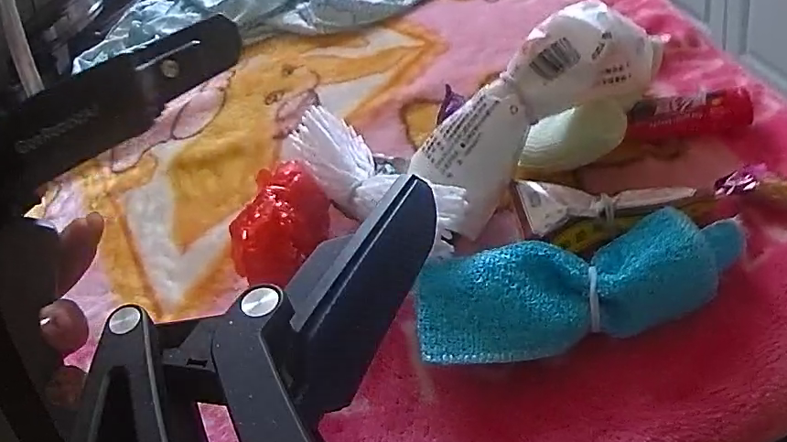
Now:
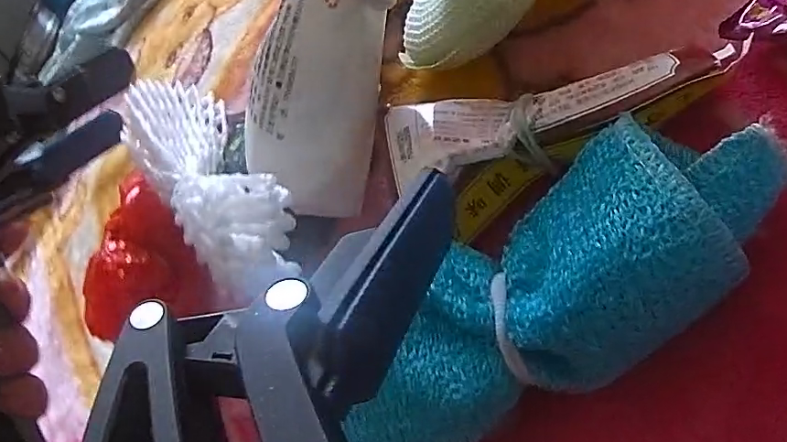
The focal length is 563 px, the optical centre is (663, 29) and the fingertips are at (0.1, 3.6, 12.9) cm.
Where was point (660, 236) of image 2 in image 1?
[685, 252]
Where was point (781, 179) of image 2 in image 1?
[740, 248]
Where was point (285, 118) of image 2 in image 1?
[459, 166]
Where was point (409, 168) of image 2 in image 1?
[538, 212]
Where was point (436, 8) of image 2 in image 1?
[554, 134]
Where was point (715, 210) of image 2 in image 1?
[711, 250]
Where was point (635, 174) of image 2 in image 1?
[675, 226]
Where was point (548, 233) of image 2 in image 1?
[623, 249]
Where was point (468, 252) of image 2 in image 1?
[572, 255]
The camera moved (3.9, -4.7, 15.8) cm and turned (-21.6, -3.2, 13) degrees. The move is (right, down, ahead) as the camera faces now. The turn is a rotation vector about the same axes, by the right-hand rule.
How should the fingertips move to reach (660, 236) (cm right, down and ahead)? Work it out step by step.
In image 1: (685, 252)
Lens distortion: small
With the camera's turn undone = (685, 252) rotated by (21.6, 3.2, -13) degrees = (737, 18)
Shift in y = 18 − 236 = -218 px
Pixels from centre = 18 − 29 = -11 px
Depth = (focal length × move down − pixels from centre × move ahead) ÷ shift = (563 × (-4.7) − (-11) × 15.8) ÷ (-218) = (-2646.1 − (-173.8)) ÷ (-218) = -2472.3 ÷ (-218) = 11.3 cm
Right of the camera ≈ -0.1 cm
Down from the camera ≈ 4.4 cm
From the fingertips = (right, down, depth) − fingertips = (-0.1, 4.4, 11.3) − (0.1, 3.6, 12.9) = (-0.2, 0.8, -1.6) cm
Between the fingers? yes
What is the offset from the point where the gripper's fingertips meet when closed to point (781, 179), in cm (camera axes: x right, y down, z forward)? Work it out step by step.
In image 1: (740, 248)
Lens distortion: too large to triangulate
Estimated depth ≈ 14.3 cm
Right of the camera ≈ 3.1 cm
Down from the camera ≈ 4.0 cm
From the fingertips = (right, down, depth) − fingertips = (3.1, 4.0, 14.3) − (0.1, 3.6, 12.9) = (3.0, 0.4, 1.4) cm
Between the fingers? maybe
